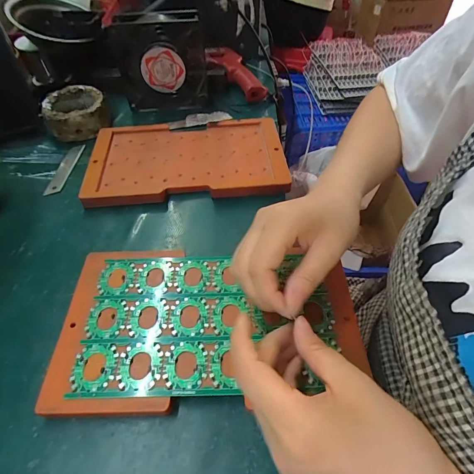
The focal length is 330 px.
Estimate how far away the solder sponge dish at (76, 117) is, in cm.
46.0
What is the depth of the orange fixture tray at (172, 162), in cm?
41.4
